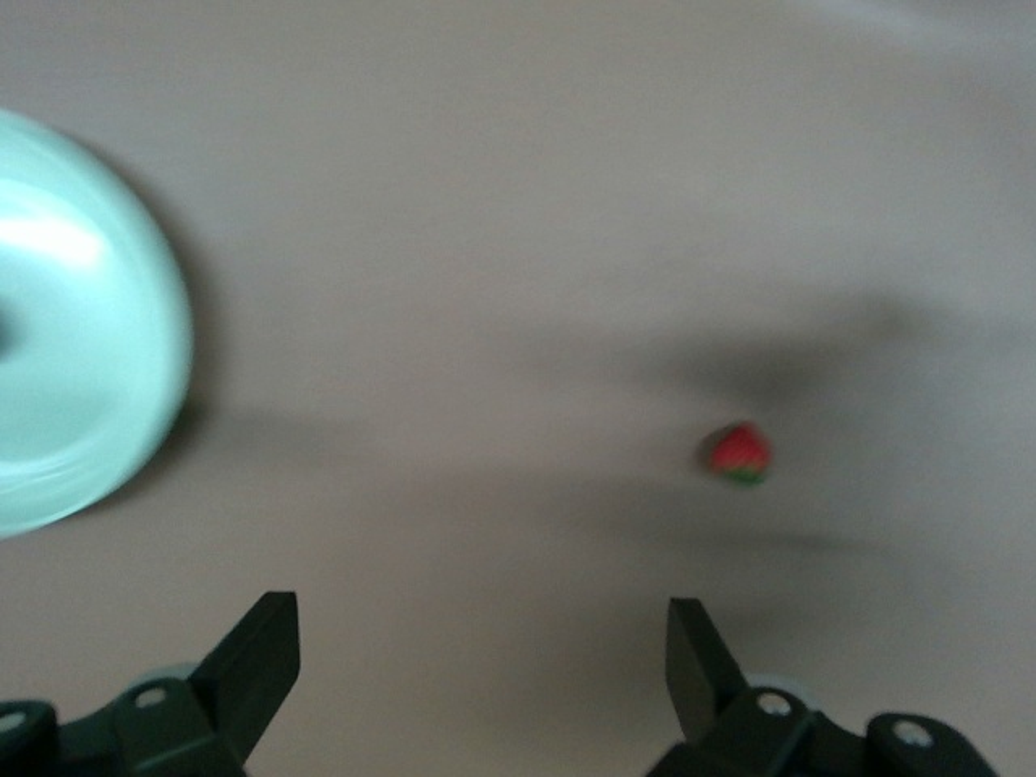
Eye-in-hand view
Would a 2 cm slot accommodate the strawberry widthwise? Answer yes or no.
no
What's the distance from my viewpoint to the strawberry?
35.8 cm
What is the distance between the camera and the mint-green plate?
30.0 cm
